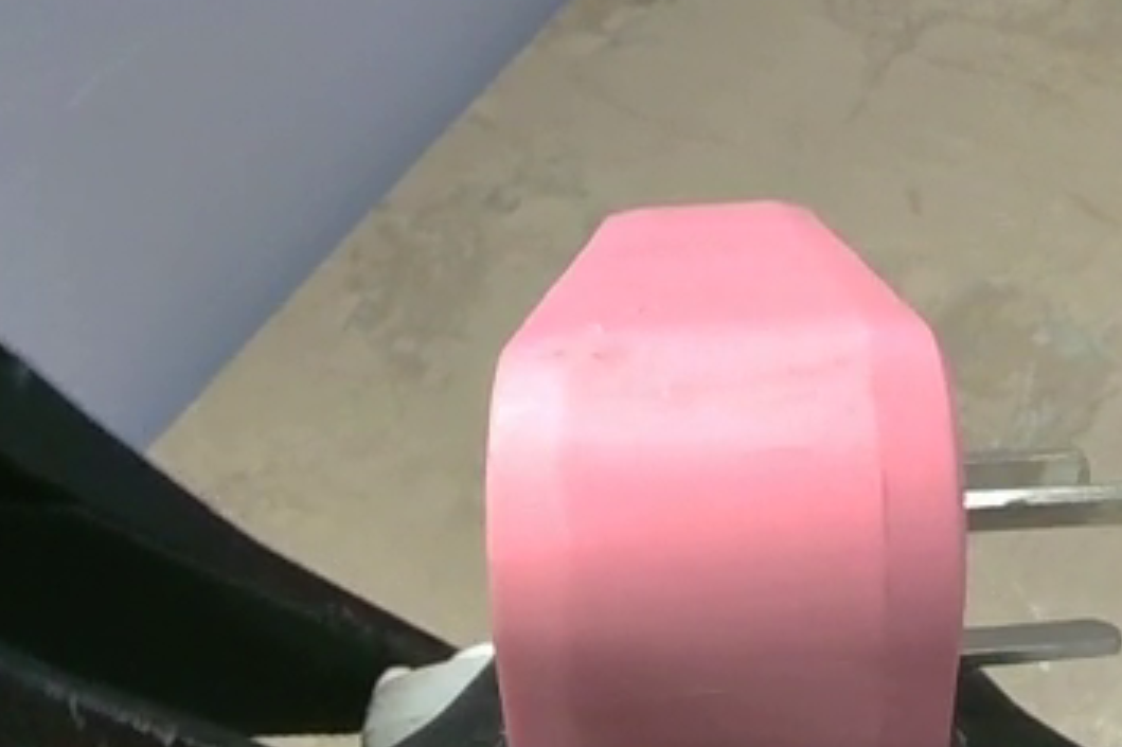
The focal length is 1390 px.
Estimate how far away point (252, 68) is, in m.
0.633
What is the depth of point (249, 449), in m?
0.586
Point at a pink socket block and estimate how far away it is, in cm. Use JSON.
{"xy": [723, 459], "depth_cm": 8.3}
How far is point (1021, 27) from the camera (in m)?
0.542
